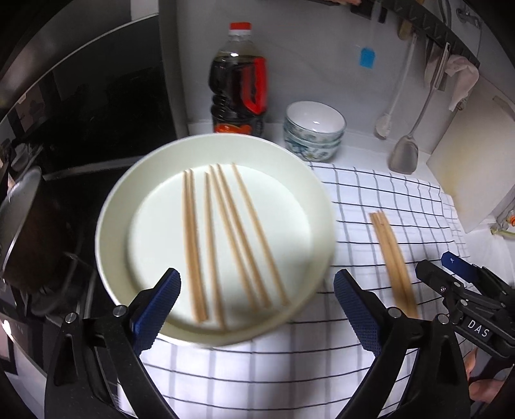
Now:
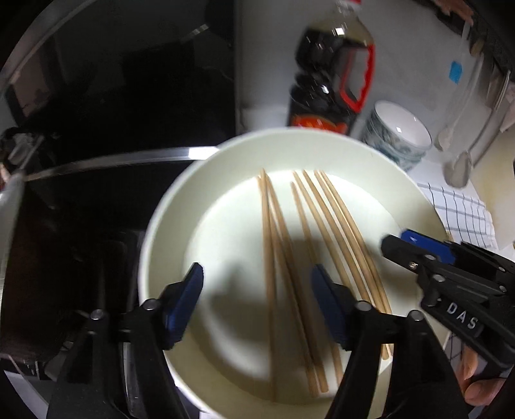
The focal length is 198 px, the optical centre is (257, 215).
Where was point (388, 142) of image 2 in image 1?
[295, 133]
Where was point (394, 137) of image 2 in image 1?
[298, 129]
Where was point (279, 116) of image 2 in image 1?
hidden
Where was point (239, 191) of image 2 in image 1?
[171, 182]
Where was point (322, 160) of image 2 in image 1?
[231, 156]
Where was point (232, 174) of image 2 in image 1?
[164, 170]
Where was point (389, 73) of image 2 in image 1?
[307, 75]
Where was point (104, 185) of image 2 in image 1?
[90, 184]
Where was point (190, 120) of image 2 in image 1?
[146, 136]
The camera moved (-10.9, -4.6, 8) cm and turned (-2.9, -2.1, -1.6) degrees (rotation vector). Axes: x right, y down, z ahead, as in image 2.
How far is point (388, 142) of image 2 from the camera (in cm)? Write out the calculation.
Same point in image 1: (295, 133)
Lens distortion: too large to triangulate
Estimated depth ≈ 23.0 cm
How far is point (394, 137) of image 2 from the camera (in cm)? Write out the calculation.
Same point in image 1: (298, 129)
Lens distortion: too large to triangulate
Estimated depth ≈ 21.6 cm
